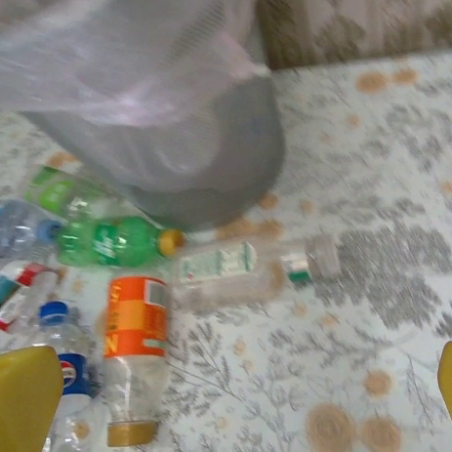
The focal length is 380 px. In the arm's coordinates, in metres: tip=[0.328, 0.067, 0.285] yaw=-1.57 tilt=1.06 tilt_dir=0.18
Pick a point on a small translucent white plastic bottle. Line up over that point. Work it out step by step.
Small translucent white plastic bottle: pixel (241, 270)
Going straight down, the gripper lands at: (352, 438)
Error right in the image: about -0.074 m
Error up in the image: about 0.137 m
Image right, in the arm's axes = (cos(yaw), sin(yaw)) = (cos(-1.57), sin(-1.57)) = (0.001, -1.000)
Image up, in the arm's axes = (-sin(yaw), cos(yaw)) = (1.000, 0.001)
Move = error right * image right + error up * image up = -0.074 * (0.001, -1.000) + 0.137 * (1.000, 0.001) = (0.137, 0.074) m
Target = tip + move = (0.328, 0.067) + (0.137, 0.074) = (0.465, 0.141) m
Length of the move = sqrt(0.137^2 + 0.074^2) = 0.156 m
Lined up before the move (within 0.02 m)? 0.156 >= 0.02, so no
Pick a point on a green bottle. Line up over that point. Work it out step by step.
Green bottle: pixel (124, 241)
Going straight down, the gripper lands at: (352, 438)
Error right in the image: about -0.207 m
Error up in the image: about 0.191 m
Image right, in the arm's axes = (cos(yaw), sin(yaw)) = (cos(-1.57), sin(-1.57)) = (0.001, -1.000)
Image up, in the arm's axes = (-sin(yaw), cos(yaw)) = (1.000, 0.001)
Move = error right * image right + error up * image up = -0.207 * (0.001, -1.000) + 0.191 * (1.000, 0.001) = (0.191, 0.207) m
Target = tip + move = (0.328, 0.067) + (0.191, 0.207) = (0.519, 0.274) m
Length of the move = sqrt(0.191^2 + 0.207^2) = 0.282 m
Lined up before the move (within 0.02 m)? 0.282 >= 0.02, so no
